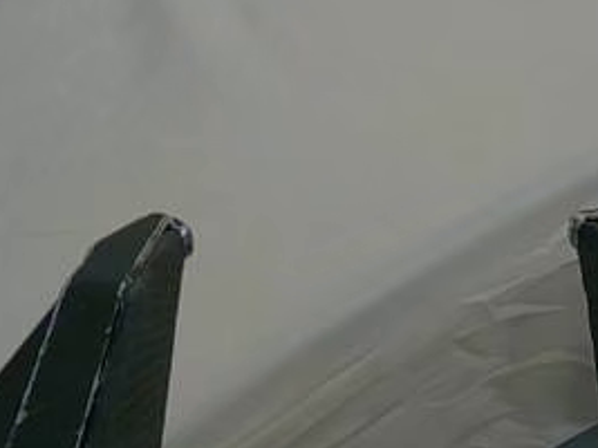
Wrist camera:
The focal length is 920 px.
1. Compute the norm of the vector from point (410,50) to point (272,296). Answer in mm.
164 mm
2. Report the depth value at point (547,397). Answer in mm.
Looks like 562 mm.
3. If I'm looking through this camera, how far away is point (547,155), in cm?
About 46.2 cm from the camera.
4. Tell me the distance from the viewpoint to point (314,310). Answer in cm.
Its depth is about 44.6 cm.
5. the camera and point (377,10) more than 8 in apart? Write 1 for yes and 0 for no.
1
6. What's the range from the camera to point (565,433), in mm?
Somewhere near 618 mm.
